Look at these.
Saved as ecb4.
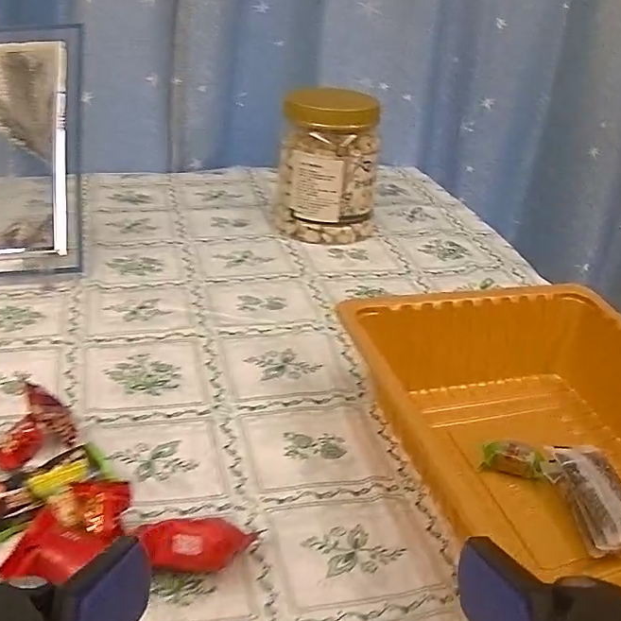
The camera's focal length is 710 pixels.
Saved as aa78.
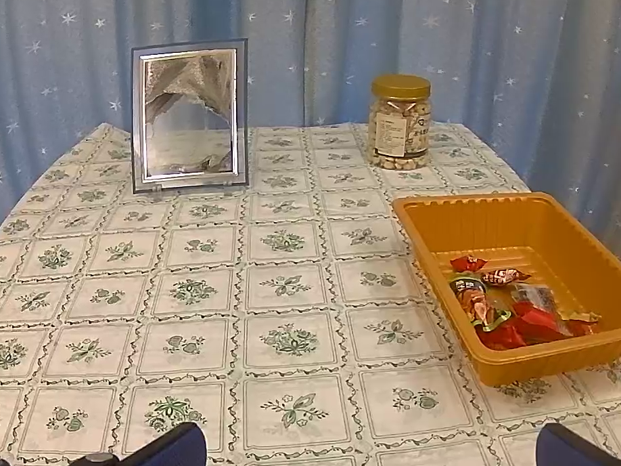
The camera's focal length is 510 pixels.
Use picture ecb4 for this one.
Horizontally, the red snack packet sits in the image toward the left.
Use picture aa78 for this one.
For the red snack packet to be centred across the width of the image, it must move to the left.
